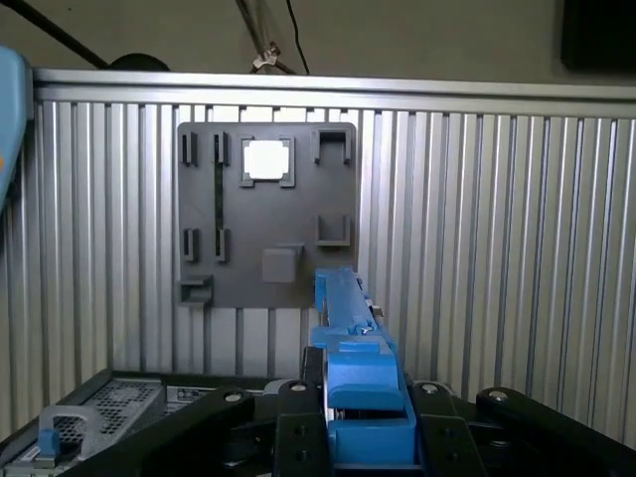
The grey fixture plate seen at (x=230, y=209) is how far from the camera?
(A) 0.459m
(B) 0.935m
Answer: (A)
Work out how far the spot at pixel (x=113, y=366) is from the camera's viewpoint.
(A) 0.233m
(B) 0.476m
Answer: (B)
Which of the spot at pixel (x=426, y=368) or the spot at pixel (x=286, y=264) is the shorter distance from the camera?
(A) the spot at pixel (x=426, y=368)
(B) the spot at pixel (x=286, y=264)
Answer: (B)
Depth-wise, which is further back, the spot at pixel (x=33, y=89) or the spot at pixel (x=239, y=25)?
(A) the spot at pixel (x=239, y=25)
(B) the spot at pixel (x=33, y=89)
Answer: (A)
How far is it from the grey fixture plate seen at (x=230, y=209) over to the spot at pixel (x=33, y=89)?
(A) 0.597m
(B) 0.273m
Answer: (B)
